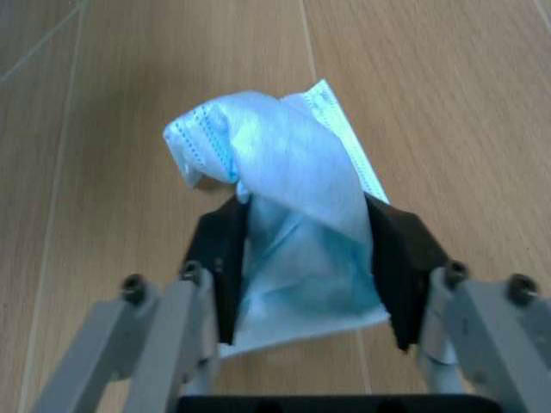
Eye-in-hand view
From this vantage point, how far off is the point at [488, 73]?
14.4 centimetres.
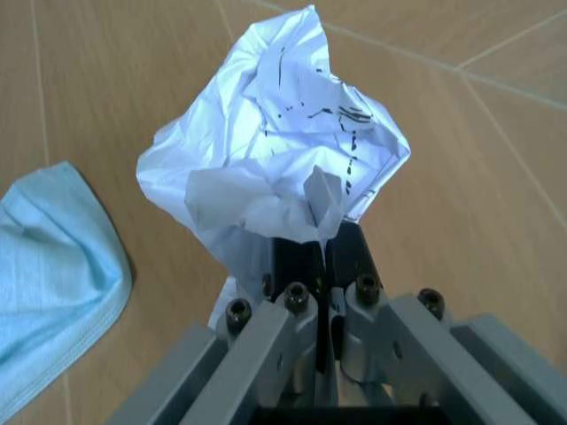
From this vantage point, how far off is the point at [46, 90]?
19.0 centimetres.
